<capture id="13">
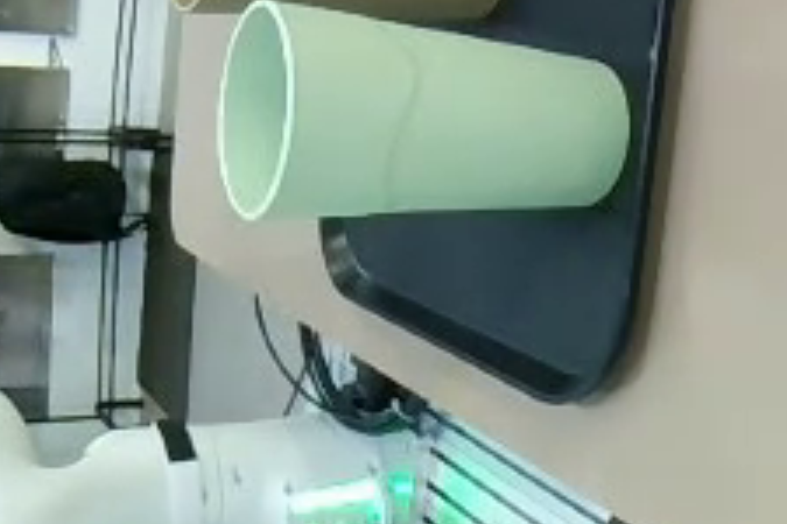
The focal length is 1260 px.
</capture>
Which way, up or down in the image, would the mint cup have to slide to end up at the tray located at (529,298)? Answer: down
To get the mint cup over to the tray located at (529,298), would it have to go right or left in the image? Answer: right
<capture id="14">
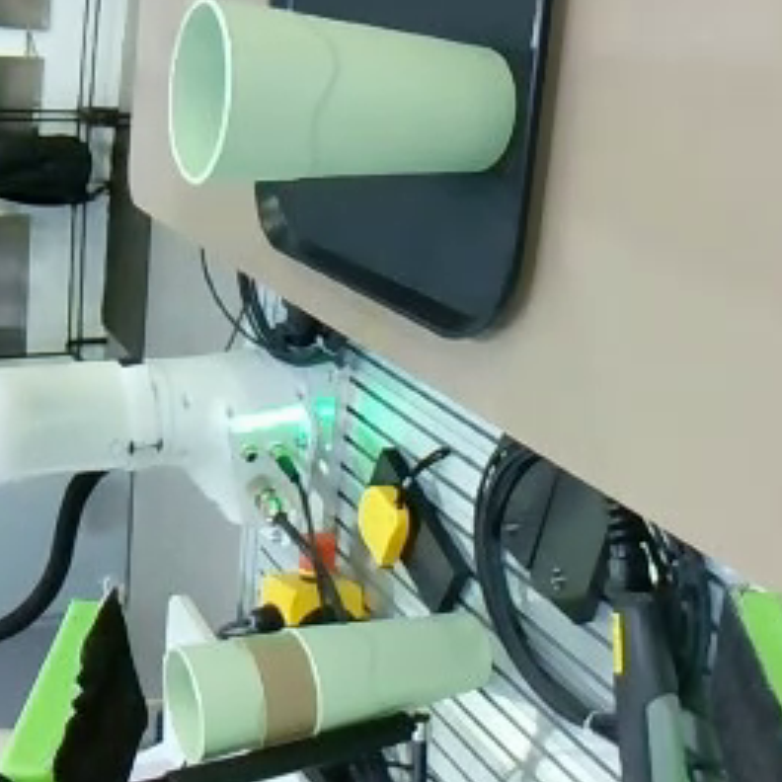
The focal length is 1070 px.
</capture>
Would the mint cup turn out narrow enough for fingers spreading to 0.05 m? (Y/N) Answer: N
